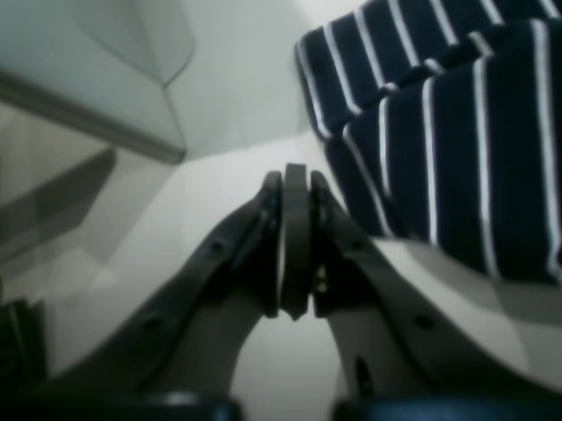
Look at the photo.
Question: Measure how far the spot at pixel (x=119, y=26) and the spot at pixel (x=277, y=391) are from each other.
1: 55.0 centimetres
2: 39.2 centimetres
Answer: 2

Question: Depth reading at the spot at pixel (x=156, y=267)?
1: 107.9 centimetres
2: 73.8 centimetres
3: 50.5 centimetres
4: 34.6 centimetres
Answer: 4

Question: From where this photo was taken, how far away is the spot at pixel (x=277, y=391)?
1: 26.0 centimetres
2: 9.1 centimetres
3: 18.3 centimetres
4: 12.9 centimetres
Answer: 1

